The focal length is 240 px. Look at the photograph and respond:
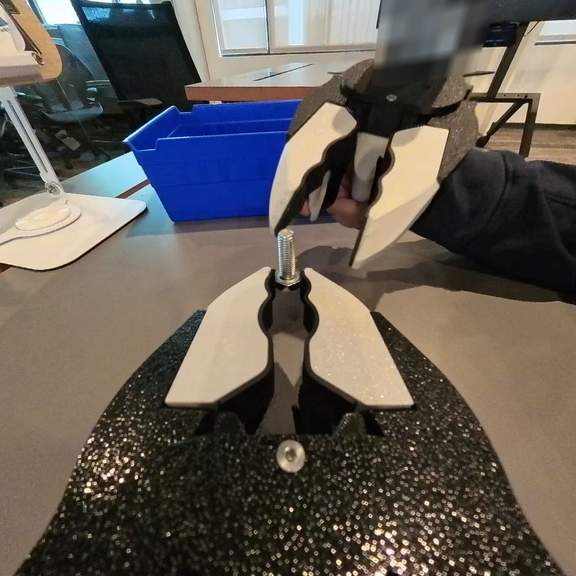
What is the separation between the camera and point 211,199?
1.031 ft

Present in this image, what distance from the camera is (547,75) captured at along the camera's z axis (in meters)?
2.61

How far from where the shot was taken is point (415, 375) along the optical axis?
0.07 meters

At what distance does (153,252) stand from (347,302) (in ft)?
0.88

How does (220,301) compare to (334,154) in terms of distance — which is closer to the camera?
(220,301)

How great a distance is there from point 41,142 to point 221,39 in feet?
8.60

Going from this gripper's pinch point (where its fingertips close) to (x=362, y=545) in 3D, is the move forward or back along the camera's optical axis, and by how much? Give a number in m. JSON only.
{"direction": "back", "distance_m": 0.105}

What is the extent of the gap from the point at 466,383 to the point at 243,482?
182 mm

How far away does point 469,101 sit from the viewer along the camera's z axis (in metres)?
0.14

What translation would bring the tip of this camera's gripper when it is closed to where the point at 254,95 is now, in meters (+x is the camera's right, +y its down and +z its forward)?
(-0.091, -0.520, 0.519)

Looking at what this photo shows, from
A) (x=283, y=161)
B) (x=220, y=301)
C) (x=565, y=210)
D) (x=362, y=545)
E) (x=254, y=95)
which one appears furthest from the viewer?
(x=254, y=95)

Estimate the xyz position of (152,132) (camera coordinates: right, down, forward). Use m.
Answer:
(-0.178, -0.205, 0.318)

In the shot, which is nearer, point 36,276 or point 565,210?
point 565,210

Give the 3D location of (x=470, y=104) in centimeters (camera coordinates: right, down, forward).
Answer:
(10.3, -10.3, 13.6)

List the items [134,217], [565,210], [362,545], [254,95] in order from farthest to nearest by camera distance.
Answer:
[254,95] > [134,217] > [565,210] > [362,545]

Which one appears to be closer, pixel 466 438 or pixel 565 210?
pixel 466 438

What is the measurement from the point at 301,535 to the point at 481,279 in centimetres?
27.9

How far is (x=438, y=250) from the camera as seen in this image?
27.4 cm

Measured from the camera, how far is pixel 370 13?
2774 mm

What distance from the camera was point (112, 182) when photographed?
447 mm

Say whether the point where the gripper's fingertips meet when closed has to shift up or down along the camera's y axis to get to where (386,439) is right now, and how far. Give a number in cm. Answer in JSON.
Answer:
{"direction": "down", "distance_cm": 4.4}

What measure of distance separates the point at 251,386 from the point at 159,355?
0.105ft

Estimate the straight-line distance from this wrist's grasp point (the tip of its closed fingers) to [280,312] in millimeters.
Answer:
80

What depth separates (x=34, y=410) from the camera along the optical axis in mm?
163

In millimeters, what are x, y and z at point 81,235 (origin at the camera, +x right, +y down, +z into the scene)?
(-266, -67, 311)

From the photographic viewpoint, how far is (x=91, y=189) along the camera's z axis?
42.6 cm

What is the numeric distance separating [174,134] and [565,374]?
524 mm
